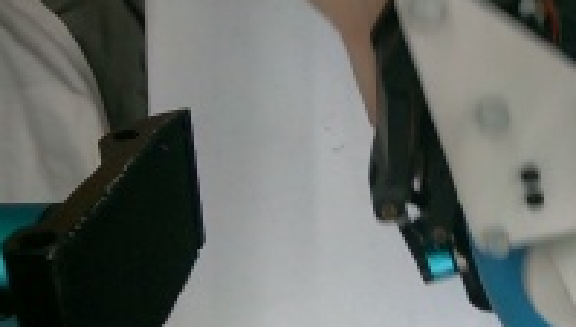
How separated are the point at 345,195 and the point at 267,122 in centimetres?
6.9

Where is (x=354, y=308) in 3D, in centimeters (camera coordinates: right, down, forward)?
(4.2, 8.8, 39.3)

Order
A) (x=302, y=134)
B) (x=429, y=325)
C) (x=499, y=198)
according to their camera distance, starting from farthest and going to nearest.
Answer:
(x=302, y=134) > (x=429, y=325) > (x=499, y=198)

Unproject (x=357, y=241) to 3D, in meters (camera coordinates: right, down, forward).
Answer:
(0.045, 0.048, 0.396)

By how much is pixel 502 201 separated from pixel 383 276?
0.256 metres

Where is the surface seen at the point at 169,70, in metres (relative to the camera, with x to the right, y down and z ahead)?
(-0.077, -0.062, 0.430)

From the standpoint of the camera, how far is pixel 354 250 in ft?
1.300

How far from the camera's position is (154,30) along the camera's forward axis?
17.11 inches

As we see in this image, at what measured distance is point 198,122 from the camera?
0.424m

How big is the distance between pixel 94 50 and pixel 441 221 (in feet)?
1.132

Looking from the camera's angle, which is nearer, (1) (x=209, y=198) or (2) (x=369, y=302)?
(2) (x=369, y=302)

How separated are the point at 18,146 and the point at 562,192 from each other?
1.203ft

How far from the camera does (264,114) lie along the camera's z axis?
41.5 cm

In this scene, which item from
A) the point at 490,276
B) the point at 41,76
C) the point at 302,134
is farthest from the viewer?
the point at 41,76

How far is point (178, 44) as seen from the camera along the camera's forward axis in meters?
0.430

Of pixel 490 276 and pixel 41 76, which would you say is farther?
pixel 41 76

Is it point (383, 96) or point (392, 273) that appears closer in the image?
point (383, 96)

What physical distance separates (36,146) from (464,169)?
14.00 inches

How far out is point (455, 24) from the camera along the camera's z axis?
127 mm

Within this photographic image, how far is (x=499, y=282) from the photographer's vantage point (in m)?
0.179

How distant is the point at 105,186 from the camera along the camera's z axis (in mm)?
80

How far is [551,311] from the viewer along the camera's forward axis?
0.161m

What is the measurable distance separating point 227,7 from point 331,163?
127mm
